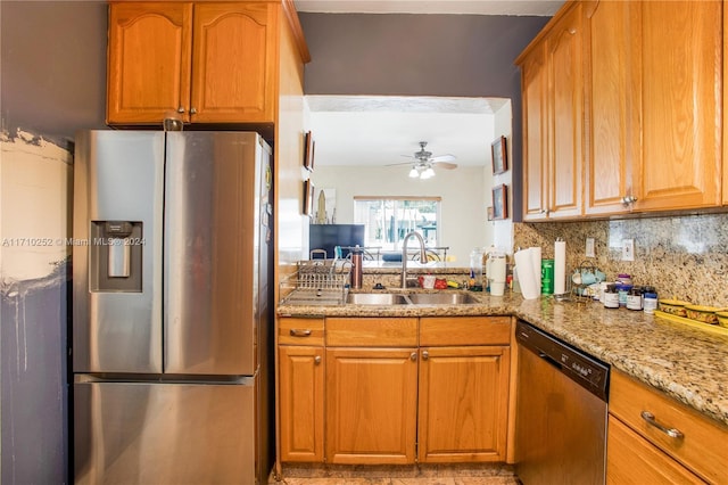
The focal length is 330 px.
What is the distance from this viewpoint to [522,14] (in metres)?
2.11

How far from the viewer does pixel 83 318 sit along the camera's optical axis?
138cm

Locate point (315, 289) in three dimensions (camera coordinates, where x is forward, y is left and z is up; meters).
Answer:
(1.97, 0.28, -0.28)

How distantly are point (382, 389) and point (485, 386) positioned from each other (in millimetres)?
504

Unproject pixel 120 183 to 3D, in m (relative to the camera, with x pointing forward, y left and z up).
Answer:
(1.38, 1.00, 0.24)

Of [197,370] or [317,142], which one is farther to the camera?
[317,142]

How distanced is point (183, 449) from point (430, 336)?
1.18 meters

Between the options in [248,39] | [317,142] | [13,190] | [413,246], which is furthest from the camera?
[413,246]

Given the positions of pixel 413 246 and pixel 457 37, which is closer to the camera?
pixel 457 37

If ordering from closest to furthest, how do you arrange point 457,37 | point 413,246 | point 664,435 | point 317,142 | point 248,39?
point 664,435 < point 248,39 < point 457,37 < point 317,142 < point 413,246

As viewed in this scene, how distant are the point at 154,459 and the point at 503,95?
8.73 feet

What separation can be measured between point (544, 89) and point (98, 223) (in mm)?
2273

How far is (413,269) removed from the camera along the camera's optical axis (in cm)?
229

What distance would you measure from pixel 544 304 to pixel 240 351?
149 cm

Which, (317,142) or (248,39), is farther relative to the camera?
(317,142)

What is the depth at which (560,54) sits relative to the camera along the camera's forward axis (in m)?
1.70

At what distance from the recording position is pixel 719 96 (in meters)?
0.98

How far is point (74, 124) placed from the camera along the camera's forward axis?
4.80 ft

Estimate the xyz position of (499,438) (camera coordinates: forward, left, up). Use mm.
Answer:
(1654, -673, -971)

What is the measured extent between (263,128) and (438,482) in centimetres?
199

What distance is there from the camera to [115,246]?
1.38m

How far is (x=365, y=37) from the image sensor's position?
212cm

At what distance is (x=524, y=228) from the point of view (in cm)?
214
